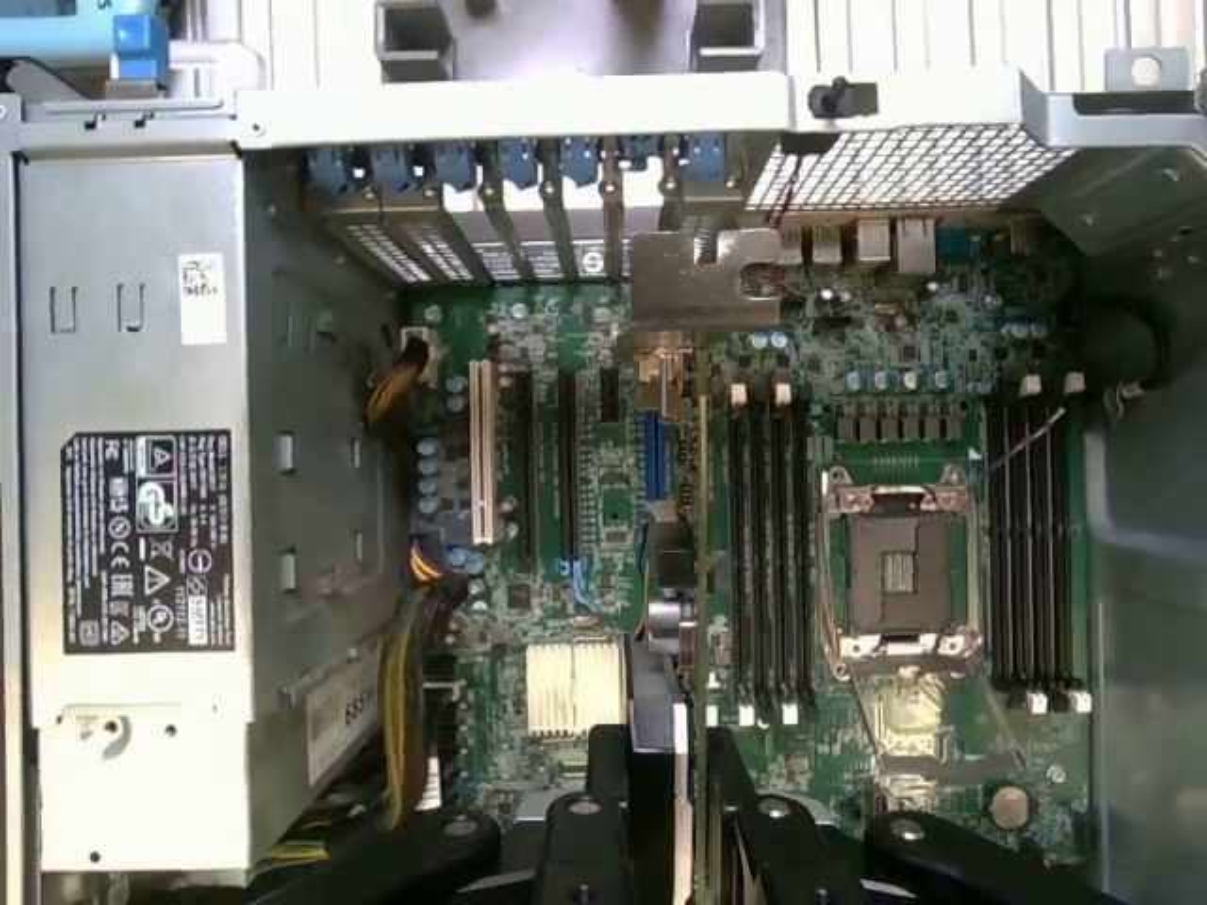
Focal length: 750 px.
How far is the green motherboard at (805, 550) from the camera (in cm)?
35.8
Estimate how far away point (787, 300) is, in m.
0.345
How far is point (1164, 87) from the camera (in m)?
0.219
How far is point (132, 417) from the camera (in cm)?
21.2
